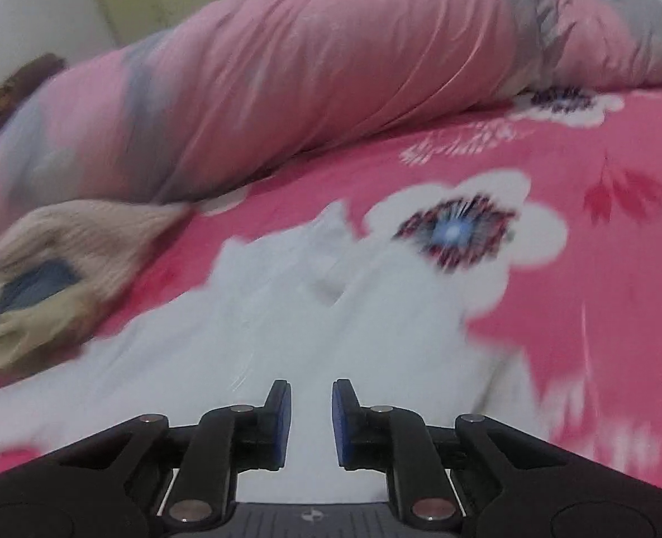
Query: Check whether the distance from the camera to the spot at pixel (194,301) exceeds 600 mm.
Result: nope
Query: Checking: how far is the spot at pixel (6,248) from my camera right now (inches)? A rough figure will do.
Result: 18 in
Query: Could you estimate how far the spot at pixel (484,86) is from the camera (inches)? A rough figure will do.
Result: 23 in
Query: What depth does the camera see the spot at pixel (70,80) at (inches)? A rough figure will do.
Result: 22 in
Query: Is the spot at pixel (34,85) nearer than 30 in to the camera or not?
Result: nope
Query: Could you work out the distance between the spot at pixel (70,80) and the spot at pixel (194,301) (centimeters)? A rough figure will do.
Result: 48 cm
